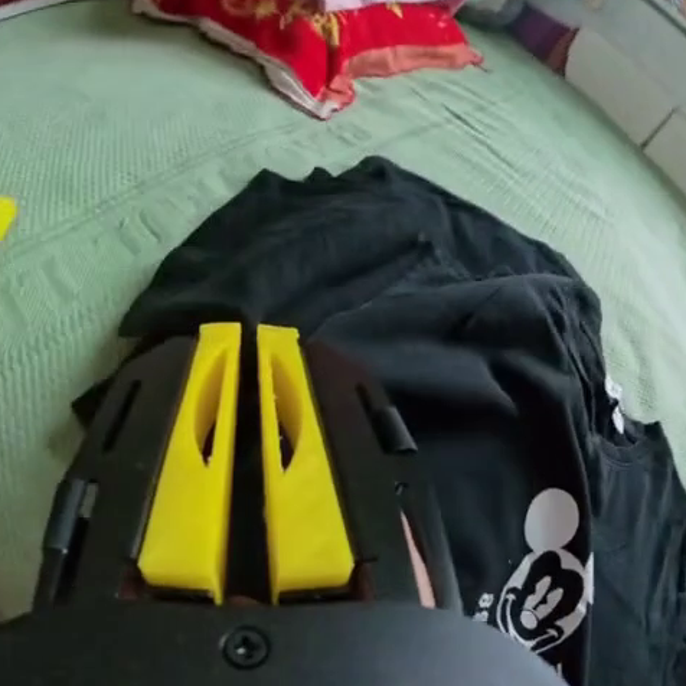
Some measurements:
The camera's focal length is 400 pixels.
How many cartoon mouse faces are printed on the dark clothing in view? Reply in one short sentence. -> There is one cartoon mouse face.
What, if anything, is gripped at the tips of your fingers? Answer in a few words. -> Apparently black fabric
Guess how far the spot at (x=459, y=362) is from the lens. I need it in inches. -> 11.2 inches
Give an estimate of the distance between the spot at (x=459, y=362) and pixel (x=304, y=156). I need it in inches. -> 10.9 inches
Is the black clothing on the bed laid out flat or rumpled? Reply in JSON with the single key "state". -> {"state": "rumpled"}
